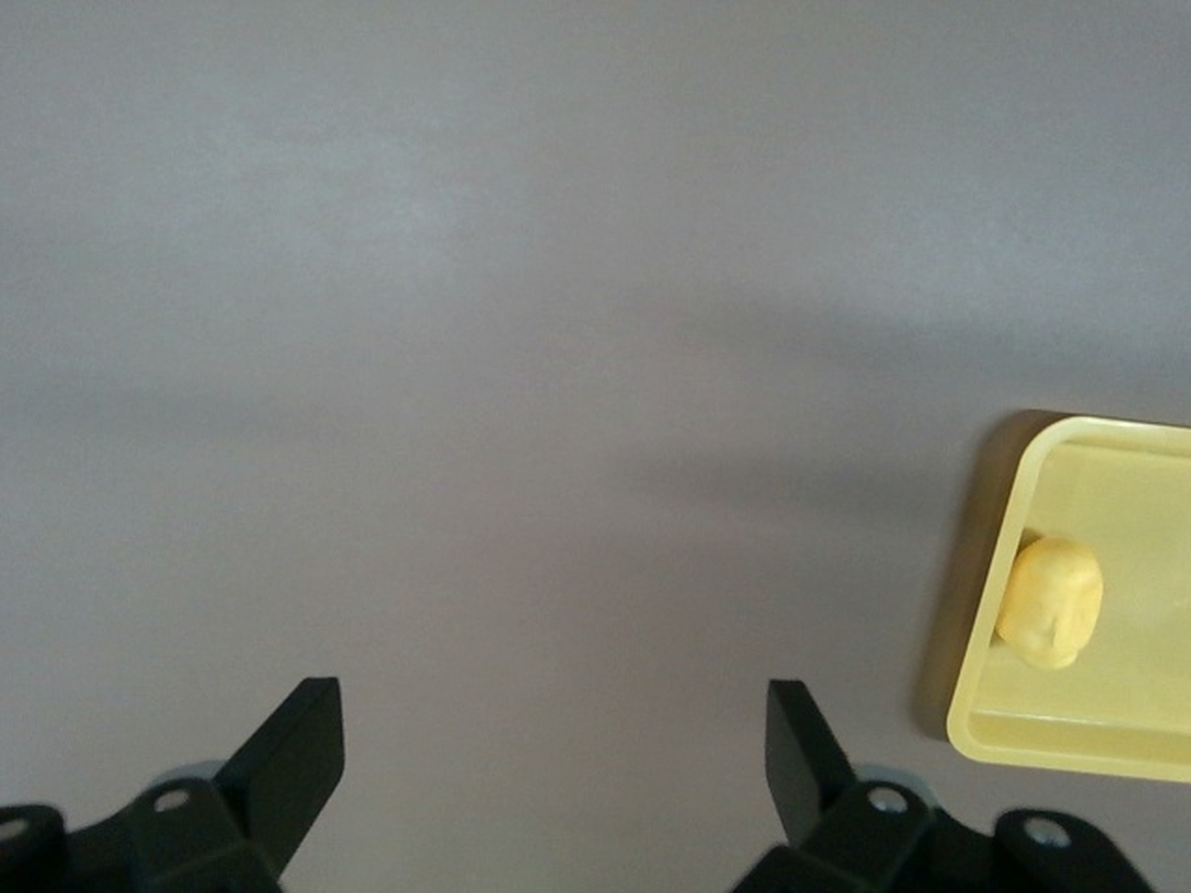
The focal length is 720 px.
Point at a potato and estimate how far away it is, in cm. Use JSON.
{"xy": [1050, 598], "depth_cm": 45.7}
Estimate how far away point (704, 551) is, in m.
0.50
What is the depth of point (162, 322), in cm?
46.4
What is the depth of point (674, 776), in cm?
54.7
